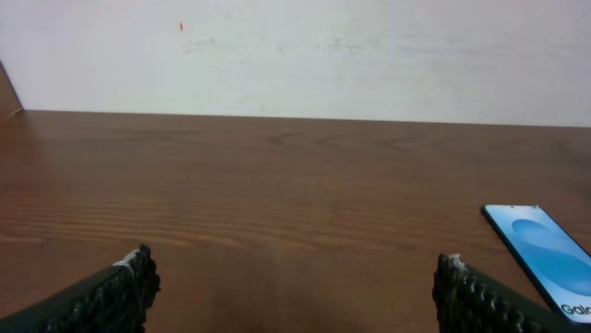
**distance from fingertips to the phone in cm? Reply in plain English.**
The distance from the fingertips to the phone is 34.3 cm.

